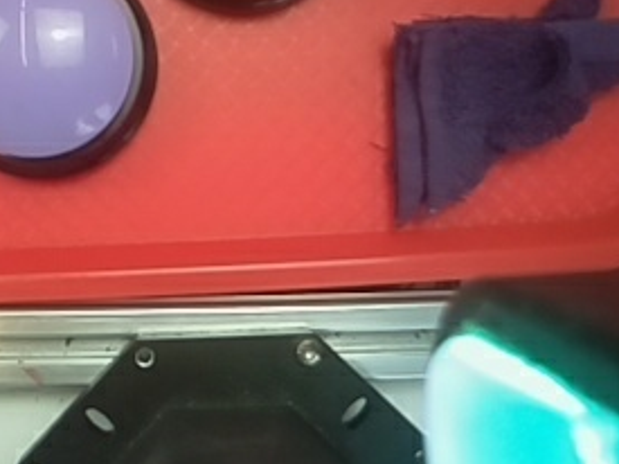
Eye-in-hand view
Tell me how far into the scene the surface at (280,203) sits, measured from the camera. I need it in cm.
Maybe 30 cm.

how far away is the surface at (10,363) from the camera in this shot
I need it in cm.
The camera is 28 cm from the surface at (10,363).

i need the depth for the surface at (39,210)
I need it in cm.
Depth: 28 cm.

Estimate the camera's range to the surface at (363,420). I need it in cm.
That's 29 cm.

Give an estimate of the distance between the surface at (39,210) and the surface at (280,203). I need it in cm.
It's about 9 cm.

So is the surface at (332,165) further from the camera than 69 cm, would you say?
no

